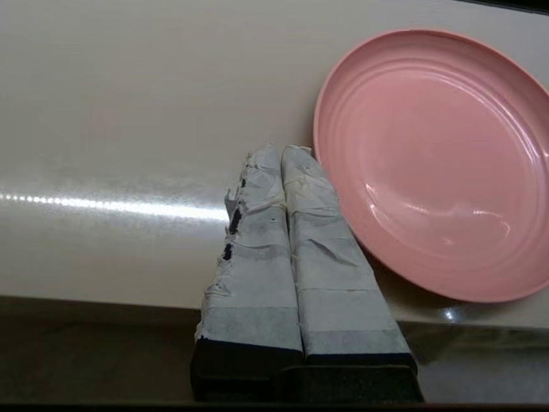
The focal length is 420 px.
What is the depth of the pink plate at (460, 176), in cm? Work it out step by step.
True size ≈ 19.4 cm
Opposite edges: (393, 32), (517, 298)
Apparent size = √((517 - 393)² + (298 - 32)²) = 293 px
Depth = focal length · true size / apparent size = 420 · 19.4 / 293 = 27.8 cm
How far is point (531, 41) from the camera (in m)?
0.363
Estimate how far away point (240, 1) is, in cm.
32.2
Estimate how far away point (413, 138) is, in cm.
29.9
